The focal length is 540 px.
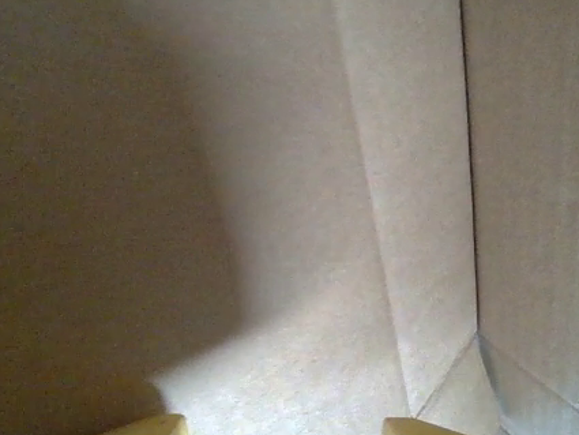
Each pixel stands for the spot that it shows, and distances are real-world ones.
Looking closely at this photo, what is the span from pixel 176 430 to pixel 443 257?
0.369ft

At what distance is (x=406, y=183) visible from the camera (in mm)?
143

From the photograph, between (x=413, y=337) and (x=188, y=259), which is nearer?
(x=188, y=259)

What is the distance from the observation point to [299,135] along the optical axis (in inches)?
4.16

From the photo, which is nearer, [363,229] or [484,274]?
[363,229]

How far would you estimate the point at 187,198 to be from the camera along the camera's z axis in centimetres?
8.7

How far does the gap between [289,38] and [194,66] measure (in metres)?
0.023

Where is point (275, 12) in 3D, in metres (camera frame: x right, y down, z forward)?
(-0.002, -0.036, 0.096)

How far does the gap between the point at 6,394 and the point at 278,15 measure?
7.5 cm

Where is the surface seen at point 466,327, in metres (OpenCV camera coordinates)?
(0.066, 0.042, 0.202)

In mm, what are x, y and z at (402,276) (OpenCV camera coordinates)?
(32, 17, 152)

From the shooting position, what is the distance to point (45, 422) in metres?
0.075

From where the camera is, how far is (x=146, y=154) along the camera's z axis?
80 mm

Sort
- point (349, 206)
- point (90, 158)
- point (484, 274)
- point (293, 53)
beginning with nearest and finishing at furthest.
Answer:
1. point (90, 158)
2. point (293, 53)
3. point (349, 206)
4. point (484, 274)

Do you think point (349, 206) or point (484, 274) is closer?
point (349, 206)

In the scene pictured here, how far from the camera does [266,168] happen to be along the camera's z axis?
3.96 inches

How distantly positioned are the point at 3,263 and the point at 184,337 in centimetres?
3.4

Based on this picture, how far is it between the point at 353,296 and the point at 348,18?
6.4 centimetres

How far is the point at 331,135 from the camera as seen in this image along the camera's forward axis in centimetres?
11.4

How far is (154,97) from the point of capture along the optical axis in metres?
0.080

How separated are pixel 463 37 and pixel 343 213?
6.7cm

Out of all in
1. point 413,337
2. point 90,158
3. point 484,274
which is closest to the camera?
point 90,158

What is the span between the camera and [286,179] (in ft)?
0.346
